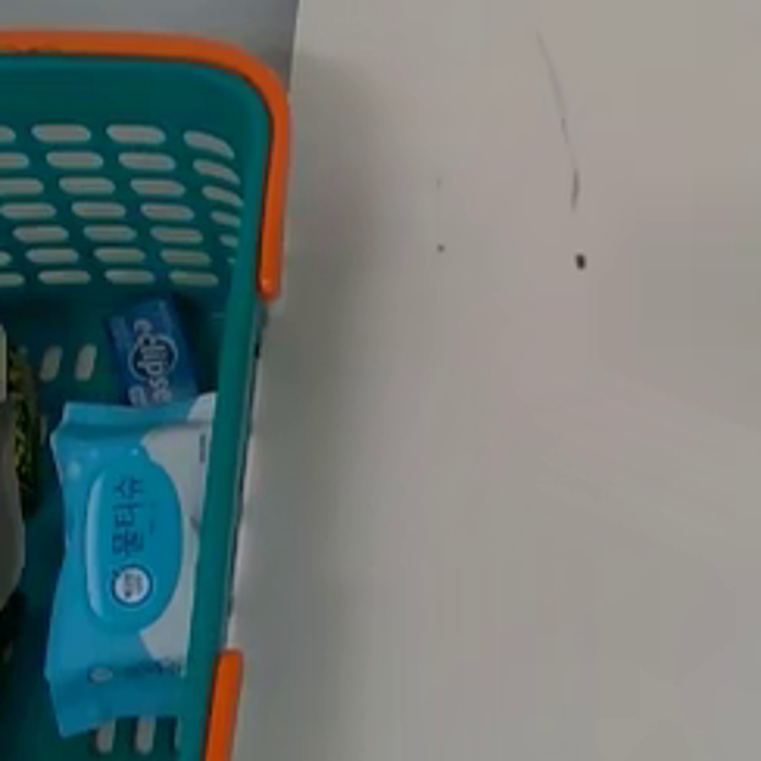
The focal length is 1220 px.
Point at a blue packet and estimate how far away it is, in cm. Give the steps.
Location: (132, 460)
Edges: (128, 716), (132, 408)
Size in the image = sqrt((132 - 128)**2 + (716 - 408)**2) = 308 px
Actual size ~ 13.9 cm
Distance from the camera = focal length * actual size / size in the image = 1220 * 13.9 / 308 = 55.1 cm
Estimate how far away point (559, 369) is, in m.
0.480
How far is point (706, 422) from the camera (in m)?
0.470
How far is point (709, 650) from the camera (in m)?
0.431
